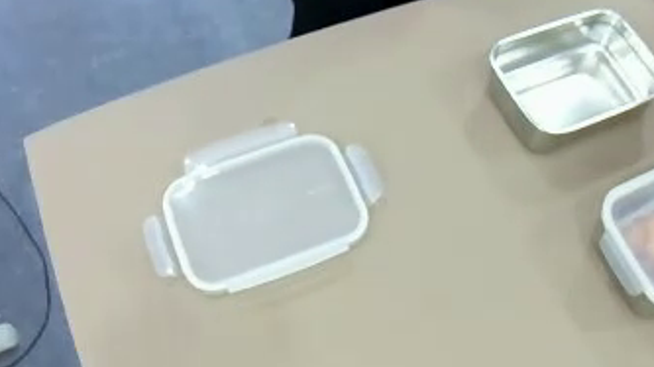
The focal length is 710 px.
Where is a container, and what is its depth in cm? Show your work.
Pixel: (582, 69)
Edges: (549, 24), (598, 122)
Apparent span = √((598 - 549)² + (122 - 24)²) = 110 px
Actual span ≈ 12.3 cm
Distance = focal length · actual span / apparent span = 710 · 12.3 / 110 = 79.4 cm
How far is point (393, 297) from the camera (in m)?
0.665
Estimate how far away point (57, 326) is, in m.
1.551
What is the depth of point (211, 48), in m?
1.887
